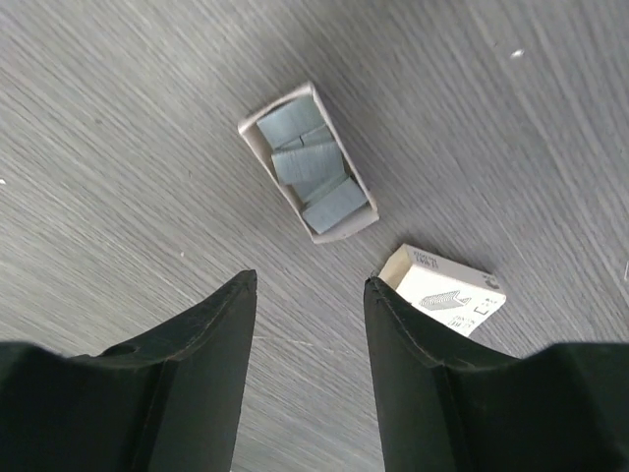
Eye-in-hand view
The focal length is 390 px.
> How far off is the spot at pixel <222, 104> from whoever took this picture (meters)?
0.141 m
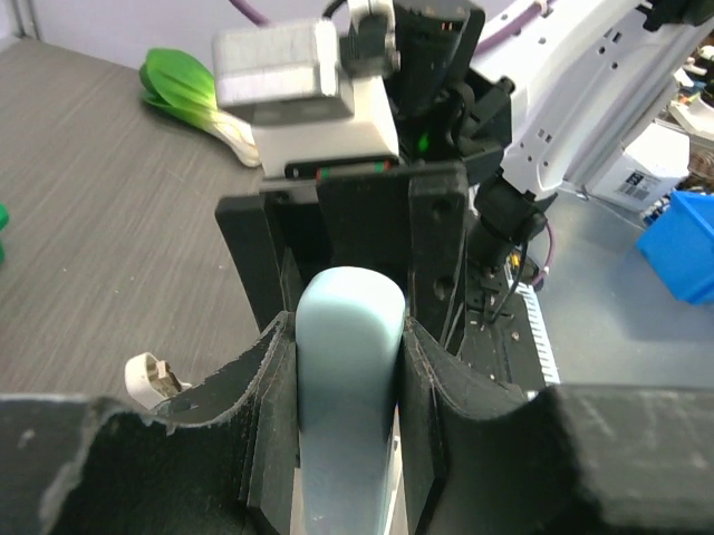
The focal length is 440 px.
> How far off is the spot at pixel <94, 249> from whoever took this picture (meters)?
0.467 m
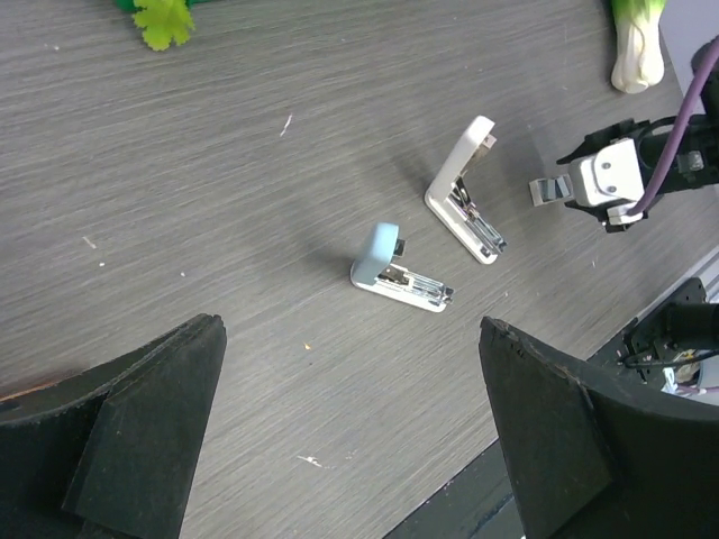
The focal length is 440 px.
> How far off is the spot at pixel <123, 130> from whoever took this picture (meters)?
0.332 m
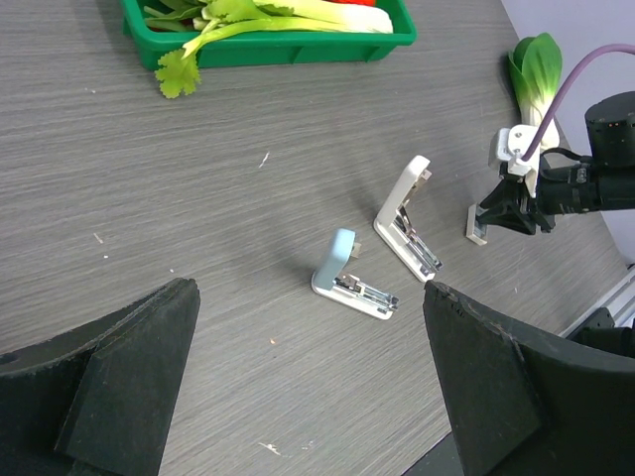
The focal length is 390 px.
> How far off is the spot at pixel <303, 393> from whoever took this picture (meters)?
0.385 m
